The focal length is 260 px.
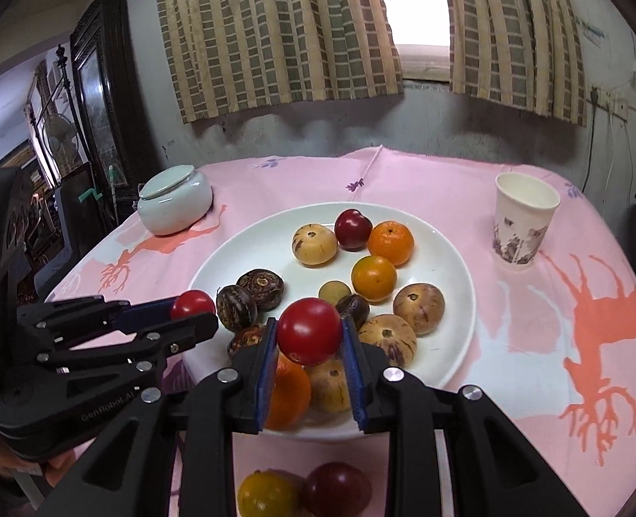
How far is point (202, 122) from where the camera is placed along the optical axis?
1.033m

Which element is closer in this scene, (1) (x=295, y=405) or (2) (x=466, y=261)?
(1) (x=295, y=405)

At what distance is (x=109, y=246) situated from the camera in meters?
0.392

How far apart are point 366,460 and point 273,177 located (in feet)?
1.428

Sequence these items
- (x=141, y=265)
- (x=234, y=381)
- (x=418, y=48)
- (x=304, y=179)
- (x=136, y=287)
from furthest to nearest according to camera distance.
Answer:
(x=418, y=48) > (x=304, y=179) > (x=141, y=265) > (x=136, y=287) > (x=234, y=381)

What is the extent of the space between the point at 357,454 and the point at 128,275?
37.1 centimetres

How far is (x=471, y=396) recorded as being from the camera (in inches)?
2.45

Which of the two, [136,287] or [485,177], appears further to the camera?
[485,177]

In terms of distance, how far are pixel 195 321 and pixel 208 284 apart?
0.392 feet

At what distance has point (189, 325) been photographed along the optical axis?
5.28 inches

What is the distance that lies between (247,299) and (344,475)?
148mm

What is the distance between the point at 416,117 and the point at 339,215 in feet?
2.285

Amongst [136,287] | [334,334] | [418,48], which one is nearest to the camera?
[334,334]

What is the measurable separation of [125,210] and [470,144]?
174.2 cm

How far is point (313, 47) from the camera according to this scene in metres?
0.562

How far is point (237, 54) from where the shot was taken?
0.753 meters

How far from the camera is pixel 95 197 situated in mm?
1177

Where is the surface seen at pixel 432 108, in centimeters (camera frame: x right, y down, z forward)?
(37.6, -48.5, 70.0)

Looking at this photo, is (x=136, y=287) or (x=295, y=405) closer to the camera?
(x=295, y=405)

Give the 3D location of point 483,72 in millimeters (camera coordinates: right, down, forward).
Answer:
(460, -511, 484)

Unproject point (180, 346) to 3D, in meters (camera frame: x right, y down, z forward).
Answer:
(-0.073, 0.047, 0.120)

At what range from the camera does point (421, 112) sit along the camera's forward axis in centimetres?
72.2

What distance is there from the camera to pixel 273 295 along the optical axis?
230mm
